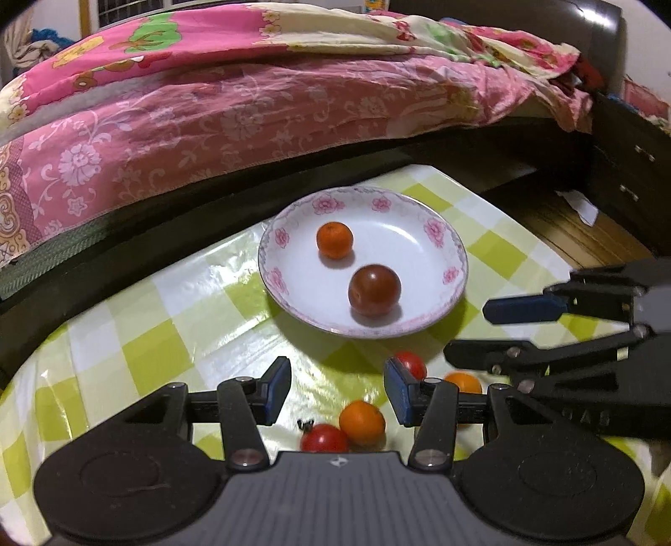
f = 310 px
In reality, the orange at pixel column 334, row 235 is 3.3 cm wide.
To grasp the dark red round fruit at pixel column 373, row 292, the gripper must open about 4.0 cm.
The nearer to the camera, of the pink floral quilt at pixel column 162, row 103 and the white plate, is the pink floral quilt.
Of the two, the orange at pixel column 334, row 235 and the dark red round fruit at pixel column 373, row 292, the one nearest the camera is the dark red round fruit.
